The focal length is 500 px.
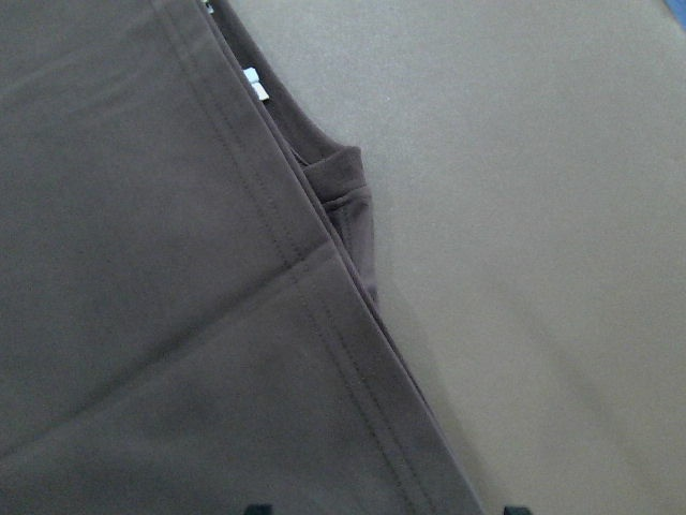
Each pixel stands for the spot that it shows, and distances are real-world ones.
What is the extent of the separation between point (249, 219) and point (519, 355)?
0.120 m

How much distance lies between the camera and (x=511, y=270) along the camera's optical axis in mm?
194

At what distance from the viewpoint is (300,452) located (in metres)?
0.181

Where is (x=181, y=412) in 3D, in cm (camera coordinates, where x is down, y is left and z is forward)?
(5.9, 6.2, 18.8)

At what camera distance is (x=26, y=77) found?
0.240 metres

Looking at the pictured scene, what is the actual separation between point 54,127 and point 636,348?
0.867 feet

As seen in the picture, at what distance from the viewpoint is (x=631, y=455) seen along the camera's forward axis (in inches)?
6.79

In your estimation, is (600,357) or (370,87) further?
(370,87)

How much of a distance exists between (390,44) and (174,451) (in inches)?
7.69

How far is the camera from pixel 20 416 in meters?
0.192

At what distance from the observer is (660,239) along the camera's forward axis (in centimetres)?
19.3

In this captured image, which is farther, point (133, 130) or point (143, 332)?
point (133, 130)

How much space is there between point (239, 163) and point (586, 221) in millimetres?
146

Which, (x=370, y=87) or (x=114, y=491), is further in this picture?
(x=370, y=87)

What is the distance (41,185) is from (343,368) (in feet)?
0.519

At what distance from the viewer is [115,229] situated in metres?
0.212

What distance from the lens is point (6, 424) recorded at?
0.192m

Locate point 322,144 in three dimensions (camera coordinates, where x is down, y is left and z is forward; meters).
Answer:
(-0.049, 0.010, 0.217)

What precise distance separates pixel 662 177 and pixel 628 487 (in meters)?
0.120

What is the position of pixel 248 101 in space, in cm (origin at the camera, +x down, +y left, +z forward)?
(-7.0, 4.3, 22.4)

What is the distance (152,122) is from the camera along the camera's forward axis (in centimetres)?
22.6
